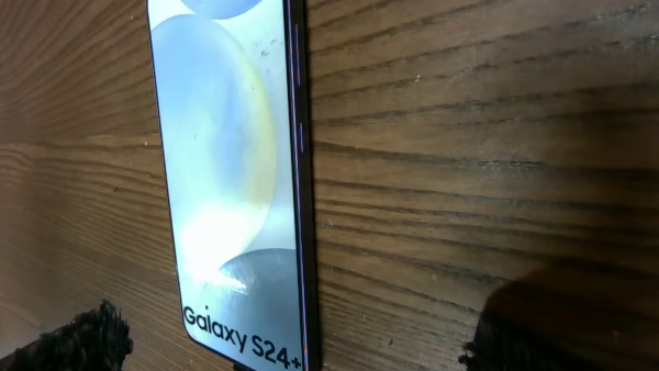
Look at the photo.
For a straight-on approach to the phone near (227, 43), shift the end effector 3 centimetres to the left and 7 centimetres up.
Measured along the approach axis, the fingertips are short of the phone by 6 centimetres.
